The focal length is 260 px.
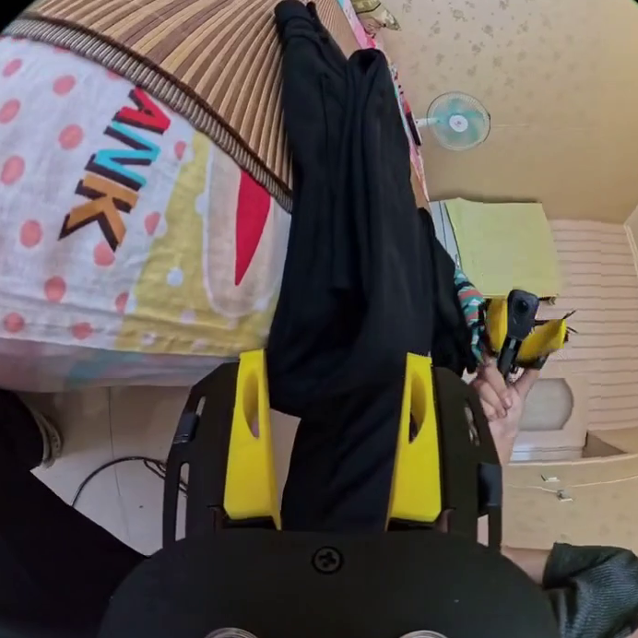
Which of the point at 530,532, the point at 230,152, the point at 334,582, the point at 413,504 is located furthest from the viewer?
the point at 530,532

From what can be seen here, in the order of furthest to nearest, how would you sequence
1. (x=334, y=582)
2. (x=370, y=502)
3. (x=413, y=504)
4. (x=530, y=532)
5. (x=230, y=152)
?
(x=530, y=532)
(x=370, y=502)
(x=230, y=152)
(x=413, y=504)
(x=334, y=582)

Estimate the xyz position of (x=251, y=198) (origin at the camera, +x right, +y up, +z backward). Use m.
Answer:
(-0.044, 0.078, -0.158)

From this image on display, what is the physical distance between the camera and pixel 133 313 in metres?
0.12

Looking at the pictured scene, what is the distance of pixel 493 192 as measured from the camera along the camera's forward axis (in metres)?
2.34

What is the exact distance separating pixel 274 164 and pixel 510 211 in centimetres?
322.3

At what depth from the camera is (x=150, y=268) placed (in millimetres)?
118

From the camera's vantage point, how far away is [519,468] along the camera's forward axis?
1355 millimetres

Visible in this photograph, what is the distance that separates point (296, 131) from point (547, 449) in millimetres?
3396

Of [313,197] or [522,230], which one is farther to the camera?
[522,230]

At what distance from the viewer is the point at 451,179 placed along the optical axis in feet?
7.61

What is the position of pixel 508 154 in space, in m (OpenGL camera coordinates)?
(1.711, 1.638, -1.804)

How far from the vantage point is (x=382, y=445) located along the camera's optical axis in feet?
1.54

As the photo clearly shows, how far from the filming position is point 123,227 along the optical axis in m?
0.10

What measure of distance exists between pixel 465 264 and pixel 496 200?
1.01 metres

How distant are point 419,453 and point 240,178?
0.558 ft

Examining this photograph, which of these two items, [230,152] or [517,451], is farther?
[517,451]

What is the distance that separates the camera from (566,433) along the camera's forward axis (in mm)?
1844

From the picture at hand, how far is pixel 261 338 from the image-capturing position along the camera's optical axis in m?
0.20

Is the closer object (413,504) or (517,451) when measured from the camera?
(413,504)

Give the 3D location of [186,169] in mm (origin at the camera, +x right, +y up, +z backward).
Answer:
(-68, 79, -116)

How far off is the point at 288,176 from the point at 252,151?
4.3 cm

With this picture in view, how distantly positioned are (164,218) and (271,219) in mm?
78
